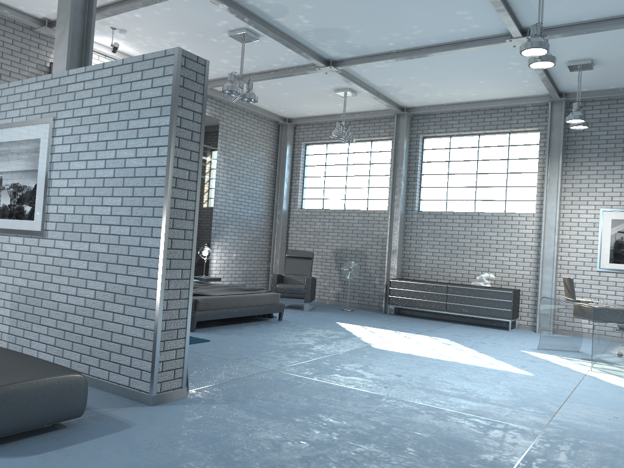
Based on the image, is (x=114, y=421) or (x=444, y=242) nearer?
(x=114, y=421)

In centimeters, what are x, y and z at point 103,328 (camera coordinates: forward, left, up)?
(405, 156, -71)

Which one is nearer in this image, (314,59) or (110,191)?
(110,191)

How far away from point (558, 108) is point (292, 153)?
557cm

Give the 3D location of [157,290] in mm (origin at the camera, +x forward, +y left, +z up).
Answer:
(3750, 1072, -395)

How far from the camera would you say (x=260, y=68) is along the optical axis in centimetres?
875

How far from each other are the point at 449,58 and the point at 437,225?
3.47m

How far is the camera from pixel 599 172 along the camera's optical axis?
8816 mm

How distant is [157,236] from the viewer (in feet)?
12.4

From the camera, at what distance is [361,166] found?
11.5 metres

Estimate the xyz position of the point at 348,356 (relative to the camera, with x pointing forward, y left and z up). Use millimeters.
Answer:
(5899, -396, -1340)

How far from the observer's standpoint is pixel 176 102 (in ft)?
12.4

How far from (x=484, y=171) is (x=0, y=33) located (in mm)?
8006

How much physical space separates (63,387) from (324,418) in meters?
1.66

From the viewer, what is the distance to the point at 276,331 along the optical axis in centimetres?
733

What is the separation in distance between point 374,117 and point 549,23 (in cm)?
479

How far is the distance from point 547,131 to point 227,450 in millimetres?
8282

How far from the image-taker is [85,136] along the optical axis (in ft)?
14.2

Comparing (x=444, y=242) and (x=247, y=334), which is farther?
(x=444, y=242)

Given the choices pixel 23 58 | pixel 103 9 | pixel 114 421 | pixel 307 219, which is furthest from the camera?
pixel 307 219

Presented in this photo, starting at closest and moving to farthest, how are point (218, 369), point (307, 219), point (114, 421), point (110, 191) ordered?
point (114, 421) < point (110, 191) < point (218, 369) < point (307, 219)

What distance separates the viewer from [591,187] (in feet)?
29.1

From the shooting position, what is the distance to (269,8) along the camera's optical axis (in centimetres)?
650
